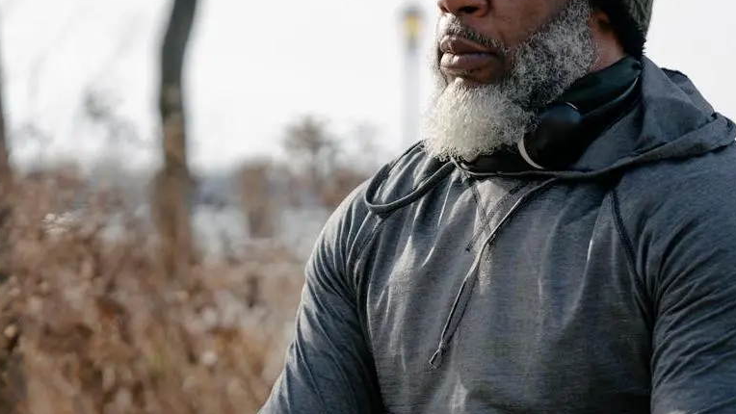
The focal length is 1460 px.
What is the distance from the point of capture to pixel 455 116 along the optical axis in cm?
246

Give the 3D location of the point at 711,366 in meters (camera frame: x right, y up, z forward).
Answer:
(0.48, -0.22, 2.04)

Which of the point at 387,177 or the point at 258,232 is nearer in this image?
the point at 387,177

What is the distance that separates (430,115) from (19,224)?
7.90 feet

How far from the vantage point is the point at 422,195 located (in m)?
2.55

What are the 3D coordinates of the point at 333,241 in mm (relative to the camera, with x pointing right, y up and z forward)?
(-62, -62, 2643)

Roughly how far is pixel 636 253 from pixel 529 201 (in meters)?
0.25

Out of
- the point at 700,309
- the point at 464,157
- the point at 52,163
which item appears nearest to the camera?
the point at 700,309

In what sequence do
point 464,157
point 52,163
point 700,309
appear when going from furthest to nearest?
point 52,163 > point 464,157 > point 700,309

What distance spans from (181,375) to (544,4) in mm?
2639

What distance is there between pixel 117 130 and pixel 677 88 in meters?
3.70

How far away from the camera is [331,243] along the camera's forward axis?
2.65 metres

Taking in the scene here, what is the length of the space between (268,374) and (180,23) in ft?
16.0

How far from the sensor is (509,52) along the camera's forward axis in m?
2.46

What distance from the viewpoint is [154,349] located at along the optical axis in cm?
477

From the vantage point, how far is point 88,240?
4646 millimetres

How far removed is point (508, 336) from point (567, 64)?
480mm

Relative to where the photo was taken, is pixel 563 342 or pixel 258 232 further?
pixel 258 232

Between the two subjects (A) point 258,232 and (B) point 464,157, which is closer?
(B) point 464,157

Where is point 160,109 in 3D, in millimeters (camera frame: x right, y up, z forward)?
(-1110, 523, 7828)

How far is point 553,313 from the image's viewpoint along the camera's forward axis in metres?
2.23

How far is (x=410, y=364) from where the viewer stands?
244 centimetres

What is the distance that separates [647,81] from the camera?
7.79 ft
